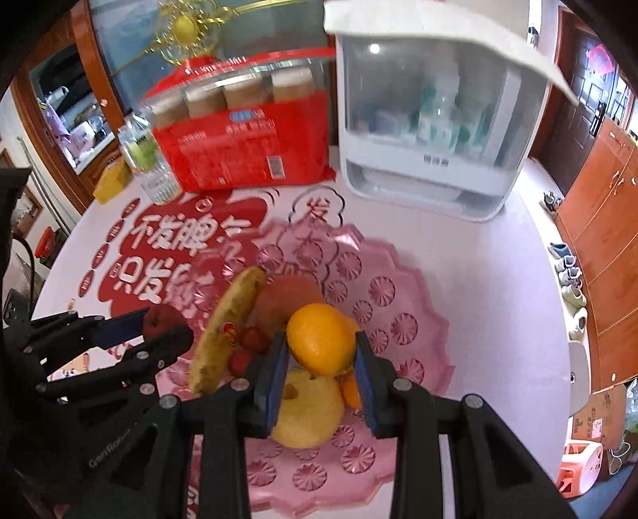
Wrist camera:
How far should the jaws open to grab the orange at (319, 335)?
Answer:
29 millimetres
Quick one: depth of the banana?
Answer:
201 millimetres
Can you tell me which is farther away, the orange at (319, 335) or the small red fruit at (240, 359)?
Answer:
the small red fruit
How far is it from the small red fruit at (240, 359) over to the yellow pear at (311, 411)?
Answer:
92 millimetres
